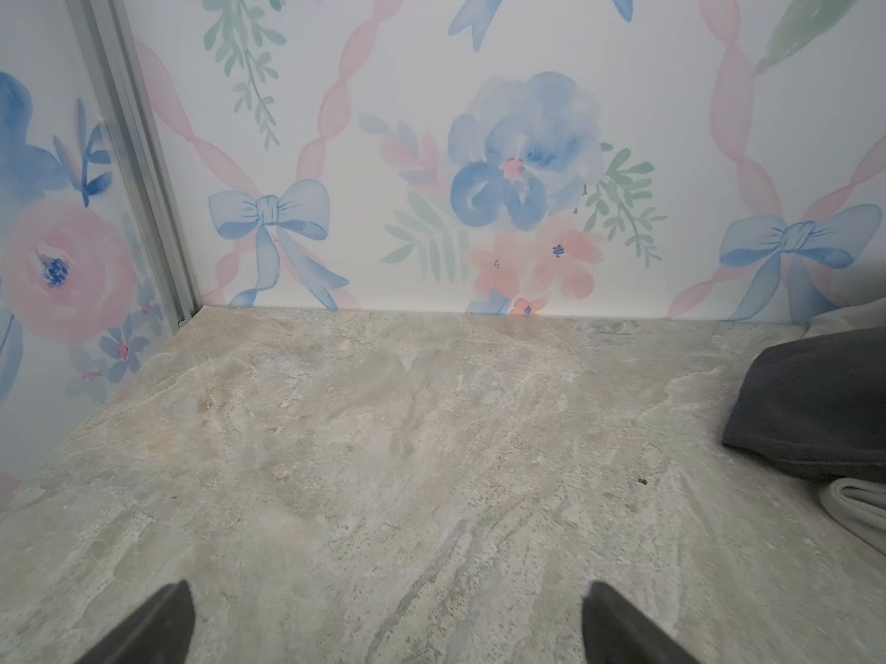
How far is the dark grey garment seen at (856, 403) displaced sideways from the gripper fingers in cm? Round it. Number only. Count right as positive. +31
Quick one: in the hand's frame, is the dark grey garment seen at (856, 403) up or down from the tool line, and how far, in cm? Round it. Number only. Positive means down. +5
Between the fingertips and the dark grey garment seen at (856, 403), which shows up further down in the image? the fingertips
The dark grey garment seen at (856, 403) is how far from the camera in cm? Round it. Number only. 26
